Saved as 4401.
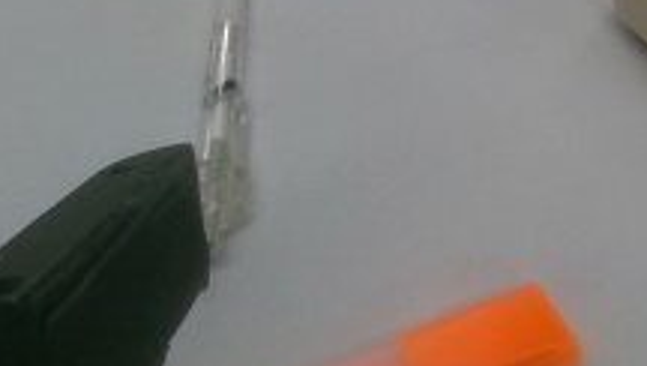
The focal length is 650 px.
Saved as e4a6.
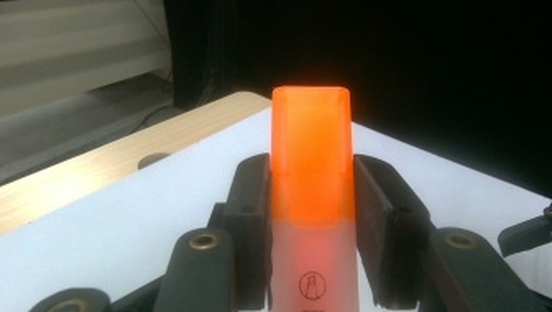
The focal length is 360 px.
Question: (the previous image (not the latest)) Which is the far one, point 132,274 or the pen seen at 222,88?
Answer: The pen seen at 222,88

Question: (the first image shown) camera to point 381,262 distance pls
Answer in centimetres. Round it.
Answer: Approx. 18 centimeters

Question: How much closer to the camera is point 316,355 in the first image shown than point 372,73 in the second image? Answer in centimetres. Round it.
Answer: 72 centimeters

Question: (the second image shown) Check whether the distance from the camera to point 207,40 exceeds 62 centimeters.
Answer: Yep

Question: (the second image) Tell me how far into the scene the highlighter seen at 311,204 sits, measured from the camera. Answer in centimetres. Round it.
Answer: Approx. 9 centimeters

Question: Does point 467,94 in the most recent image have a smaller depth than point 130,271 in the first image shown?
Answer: Nope

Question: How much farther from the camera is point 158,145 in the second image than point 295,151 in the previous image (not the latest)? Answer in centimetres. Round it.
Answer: 27 centimeters

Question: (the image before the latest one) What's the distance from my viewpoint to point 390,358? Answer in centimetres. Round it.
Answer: Approx. 15 centimeters

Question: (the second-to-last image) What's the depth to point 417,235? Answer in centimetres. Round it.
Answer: Approx. 19 centimeters

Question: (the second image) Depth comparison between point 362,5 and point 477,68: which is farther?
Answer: Point 362,5

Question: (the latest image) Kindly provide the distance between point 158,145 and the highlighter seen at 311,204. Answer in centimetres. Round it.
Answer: Approx. 43 centimeters

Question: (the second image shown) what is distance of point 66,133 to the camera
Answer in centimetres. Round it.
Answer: Approx. 162 centimeters

